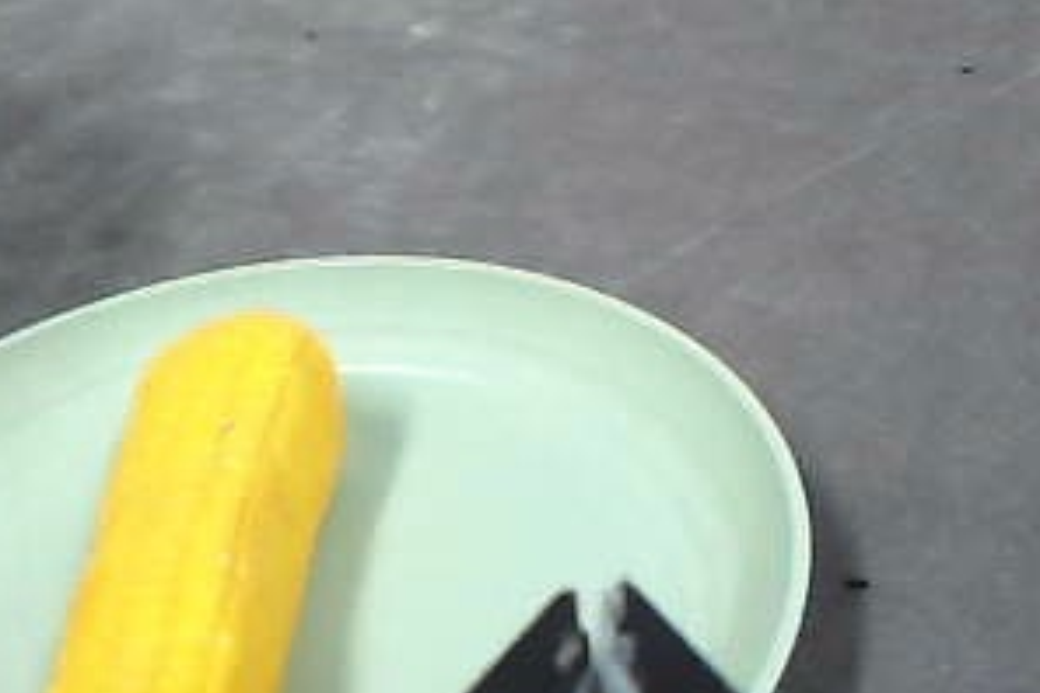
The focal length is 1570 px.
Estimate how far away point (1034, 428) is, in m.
0.347
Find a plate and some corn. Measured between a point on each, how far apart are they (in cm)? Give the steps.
Plate: at (544, 442), depth ≈ 34.1 cm
Corn: at (225, 470), depth ≈ 28.6 cm
Gap in the image plane ≈ 5.6 cm
Depth gap = 34.1 − 28.6 = 5.5 cm
Total distance = √(gap in the image plane² + depth gap²) = √(5.6² + 5.5²) = 7.8 cm
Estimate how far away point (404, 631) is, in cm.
29.9
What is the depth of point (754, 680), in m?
0.257
